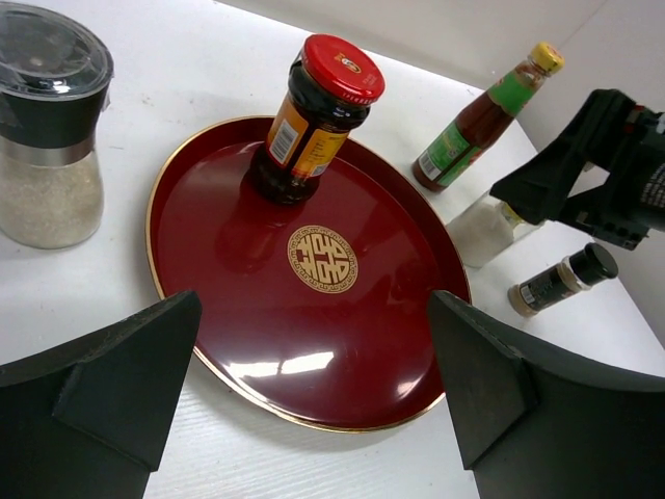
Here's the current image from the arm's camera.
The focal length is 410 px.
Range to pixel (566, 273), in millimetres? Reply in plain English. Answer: The camera sees pixel (566, 273) at a depth of 415 millimetres.
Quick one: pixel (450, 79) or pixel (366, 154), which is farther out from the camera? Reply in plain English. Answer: Out of pixel (366, 154) and pixel (450, 79), the one further from the camera is pixel (450, 79).
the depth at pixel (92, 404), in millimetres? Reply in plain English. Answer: Pixel (92, 404) lies at roughly 85 millimetres from the camera.
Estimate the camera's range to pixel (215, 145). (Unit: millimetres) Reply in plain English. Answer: From where the picture was taken, pixel (215, 145) is about 365 millimetres away.
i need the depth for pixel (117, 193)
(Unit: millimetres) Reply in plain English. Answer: The camera's distance to pixel (117, 193) comes out to 307 millimetres.
